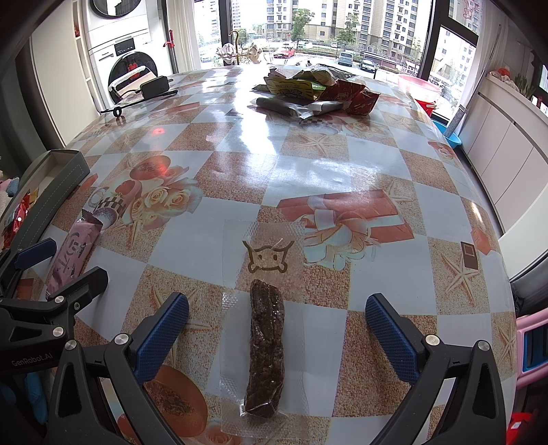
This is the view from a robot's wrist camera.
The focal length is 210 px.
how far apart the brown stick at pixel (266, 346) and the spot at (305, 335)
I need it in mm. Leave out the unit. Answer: 25
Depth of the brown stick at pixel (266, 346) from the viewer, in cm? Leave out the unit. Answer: 8.6
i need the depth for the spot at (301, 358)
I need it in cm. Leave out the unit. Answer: 9.4
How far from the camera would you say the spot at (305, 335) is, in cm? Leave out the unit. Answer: 10.1
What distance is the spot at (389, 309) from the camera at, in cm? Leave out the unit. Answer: 8.7
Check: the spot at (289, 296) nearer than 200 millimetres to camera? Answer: yes
